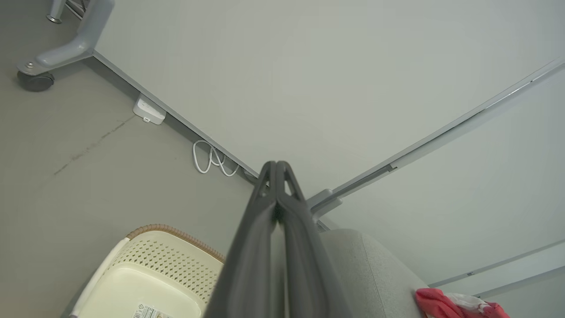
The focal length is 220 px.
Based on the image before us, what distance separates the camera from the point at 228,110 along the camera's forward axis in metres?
0.713

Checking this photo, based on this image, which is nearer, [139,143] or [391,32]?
[391,32]

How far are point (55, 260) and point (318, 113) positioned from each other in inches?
28.43

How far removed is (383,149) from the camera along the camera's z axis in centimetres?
79.6

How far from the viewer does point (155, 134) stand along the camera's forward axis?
2.308 feet

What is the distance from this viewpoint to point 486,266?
1269mm

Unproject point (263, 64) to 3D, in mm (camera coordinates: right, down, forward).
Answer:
(-55, -256, 627)

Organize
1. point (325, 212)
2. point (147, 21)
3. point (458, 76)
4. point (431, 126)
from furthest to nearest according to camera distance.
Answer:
1. point (325, 212)
2. point (431, 126)
3. point (458, 76)
4. point (147, 21)

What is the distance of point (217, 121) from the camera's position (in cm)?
73.8

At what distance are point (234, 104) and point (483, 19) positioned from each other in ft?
2.418

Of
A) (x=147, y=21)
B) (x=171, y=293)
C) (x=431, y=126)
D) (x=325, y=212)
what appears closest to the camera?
(x=171, y=293)

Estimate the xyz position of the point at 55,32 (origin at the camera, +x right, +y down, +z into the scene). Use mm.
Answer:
(-717, -377, 626)

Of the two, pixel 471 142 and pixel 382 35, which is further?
pixel 471 142

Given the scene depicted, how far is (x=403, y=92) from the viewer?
0.666m

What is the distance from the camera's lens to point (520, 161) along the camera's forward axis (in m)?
0.800

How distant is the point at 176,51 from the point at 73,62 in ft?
1.082

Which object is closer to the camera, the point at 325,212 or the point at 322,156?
the point at 322,156

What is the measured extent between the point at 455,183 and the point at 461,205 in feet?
0.548

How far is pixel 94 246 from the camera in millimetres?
426

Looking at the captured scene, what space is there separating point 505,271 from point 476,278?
159mm

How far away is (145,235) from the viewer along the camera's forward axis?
390 millimetres

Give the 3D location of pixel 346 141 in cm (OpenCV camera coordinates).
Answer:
(23.2, -3.9, 77.8)

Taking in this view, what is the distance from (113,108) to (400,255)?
150.7 cm
